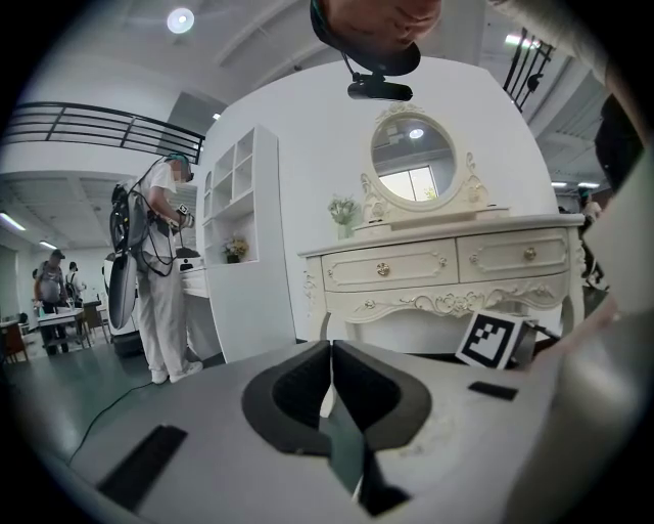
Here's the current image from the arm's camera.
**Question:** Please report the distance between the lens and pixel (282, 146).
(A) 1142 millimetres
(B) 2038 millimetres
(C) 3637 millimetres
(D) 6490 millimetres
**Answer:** (A)

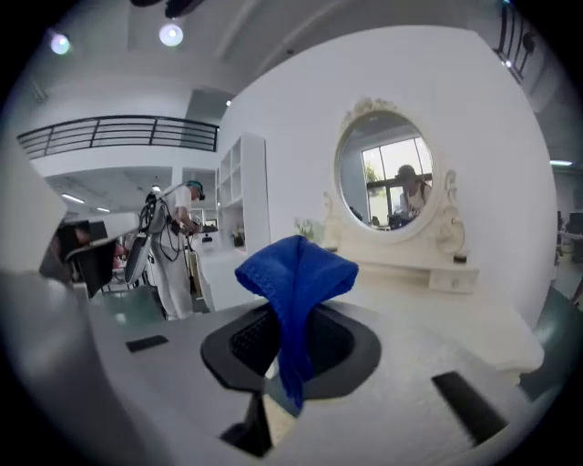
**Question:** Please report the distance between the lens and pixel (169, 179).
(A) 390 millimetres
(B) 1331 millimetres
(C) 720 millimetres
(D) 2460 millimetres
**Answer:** (D)

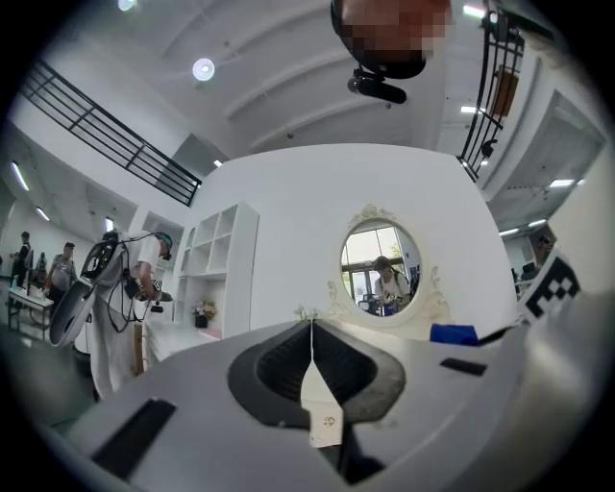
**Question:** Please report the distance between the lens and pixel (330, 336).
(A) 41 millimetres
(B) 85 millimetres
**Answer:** (B)

